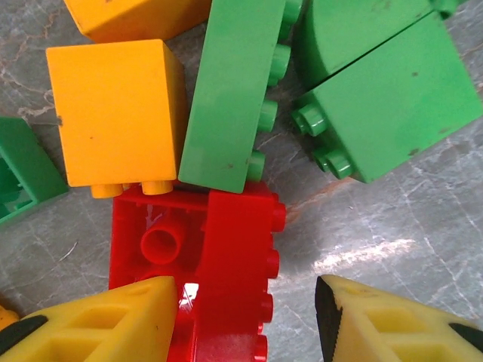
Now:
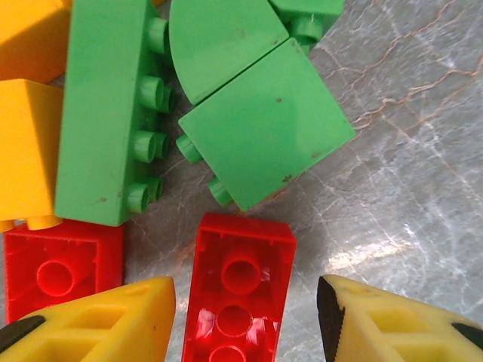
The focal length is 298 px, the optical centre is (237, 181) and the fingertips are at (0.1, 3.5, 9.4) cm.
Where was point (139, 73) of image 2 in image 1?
[278, 40]
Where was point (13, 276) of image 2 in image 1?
[117, 241]
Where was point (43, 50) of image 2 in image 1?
[175, 8]
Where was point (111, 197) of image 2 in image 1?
[238, 163]
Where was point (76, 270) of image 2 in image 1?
[182, 238]
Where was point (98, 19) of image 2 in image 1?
out of view
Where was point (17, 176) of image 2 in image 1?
[146, 138]
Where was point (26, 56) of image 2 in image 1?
[160, 15]
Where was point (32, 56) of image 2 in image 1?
[165, 16]
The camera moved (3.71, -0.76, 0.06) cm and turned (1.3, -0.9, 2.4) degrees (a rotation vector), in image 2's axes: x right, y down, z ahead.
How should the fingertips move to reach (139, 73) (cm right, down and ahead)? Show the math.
In image 1: (278, 40)
Lens distortion: small
With the camera's turn undone = (278, 40) rotated by (-1.3, 0.9, -2.4) degrees = (277, 46)
Parallax in x = 277 - 139 = 138 px
Pixels from centre = 277 - 237 = 40 px
Depth = (focal length × move right - pixels from centre × move ahead) / parallax = (298 × 3.71 - 40 × 0.06) / 138 = (1105.58 - 2.4) / 138 = 1103.18 / 138 = 8.0 cm
Right of the camera = (x - centre x) × depth / focal length = (139 - 237) × 8.0 / 298 = -2.6 cm
Down from the camera = (y - centre y) × depth / focal length = (73 - 181) × 8.0 / 298 = -2.9 cm
Offset = (right, down, depth) - fingertips = (-2.6, -2.9, 8.0) - (0.1, 3.5, 9.4) = (-2.7, -6.4, -1.4) cm
Is that point where the fingertips would close? no
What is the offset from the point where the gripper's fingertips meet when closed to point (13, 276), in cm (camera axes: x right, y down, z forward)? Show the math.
In image 1: (117, 241)
Lens distortion: small
With the camera's turn undone = (117, 241) rotated by (-1.3, 0.9, -2.4) degrees = (125, 253)
Parallax in x = 125 - 13 = 112 px
Pixels from centre = 125 - 237 = -112 px
Depth = (focal length × move right - pixels from centre × move ahead) / parallax = (298 × 3.71 - (-112) × 0.06) / 112 = (1105.58 - (-6.72)) / 112 = 1112.3 / 112 = 9.9 cm
Right of the camera = (x - centre x) × depth / focal length = (13 - 237) × 9.9 / 298 = -7.4 cm
Down from the camera = (y - centre y) × depth / focal length = (276 - 181) × 9.9 / 298 = 3.2 cm
Offset = (right, down, depth) - fingertips = (-7.4, 3.2, 9.9) - (0.1, 3.5, 9.4) = (-7.5, -0.3, 0.5) cm
Is that point where the fingertips would close? no
